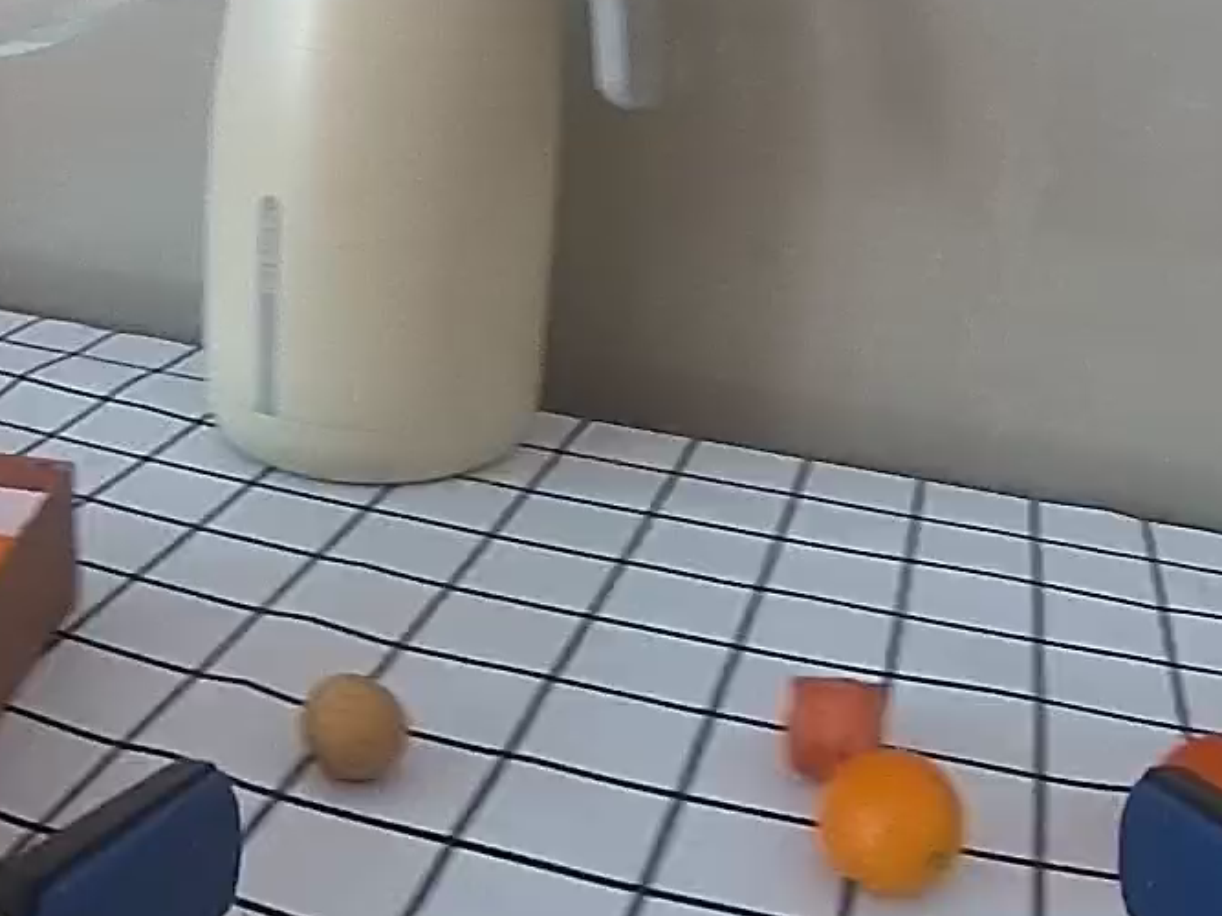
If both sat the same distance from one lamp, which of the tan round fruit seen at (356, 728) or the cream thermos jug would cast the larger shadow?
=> The cream thermos jug
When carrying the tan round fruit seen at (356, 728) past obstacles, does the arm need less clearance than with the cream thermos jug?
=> Yes
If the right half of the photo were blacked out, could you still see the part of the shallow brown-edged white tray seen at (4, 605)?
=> Yes
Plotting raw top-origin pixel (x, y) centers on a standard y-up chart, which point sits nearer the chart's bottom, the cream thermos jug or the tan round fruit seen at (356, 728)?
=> The cream thermos jug
